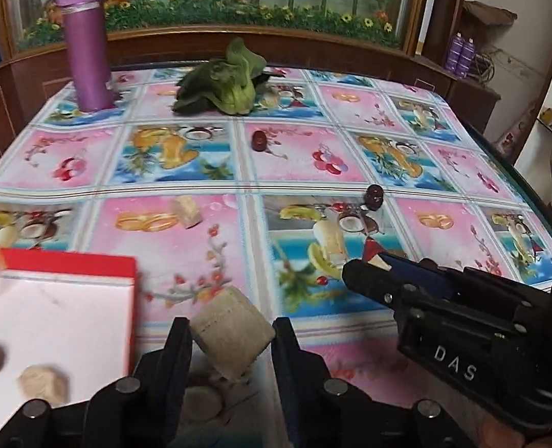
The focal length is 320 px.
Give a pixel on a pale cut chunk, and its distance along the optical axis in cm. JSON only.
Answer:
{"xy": [233, 339], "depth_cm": 10.1}

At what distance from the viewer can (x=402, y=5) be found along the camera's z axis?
3.769 ft

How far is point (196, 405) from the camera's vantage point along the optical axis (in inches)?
5.96

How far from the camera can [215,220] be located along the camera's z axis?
258mm

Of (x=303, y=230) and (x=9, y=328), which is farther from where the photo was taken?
(x=303, y=230)

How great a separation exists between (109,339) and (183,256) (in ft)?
0.279

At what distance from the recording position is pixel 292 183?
310 mm

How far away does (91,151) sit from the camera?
0.312 metres

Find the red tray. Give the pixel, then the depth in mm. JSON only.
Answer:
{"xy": [3, 265], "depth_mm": 159}

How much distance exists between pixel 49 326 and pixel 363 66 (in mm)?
1464

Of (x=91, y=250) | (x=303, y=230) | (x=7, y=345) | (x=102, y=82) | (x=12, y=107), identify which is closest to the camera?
(x=7, y=345)

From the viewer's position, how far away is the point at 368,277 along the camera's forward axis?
0.168 meters

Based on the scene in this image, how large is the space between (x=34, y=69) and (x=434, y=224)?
141.8 cm

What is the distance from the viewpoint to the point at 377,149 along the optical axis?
40.2cm

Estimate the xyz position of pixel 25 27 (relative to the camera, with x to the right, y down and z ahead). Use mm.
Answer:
(-980, -865, 800)

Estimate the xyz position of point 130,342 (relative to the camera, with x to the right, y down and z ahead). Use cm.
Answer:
(-8.1, 6.6, 15.4)

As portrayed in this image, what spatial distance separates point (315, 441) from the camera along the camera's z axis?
0.204ft

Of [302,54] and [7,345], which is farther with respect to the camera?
[302,54]

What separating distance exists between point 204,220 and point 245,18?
3.844 feet
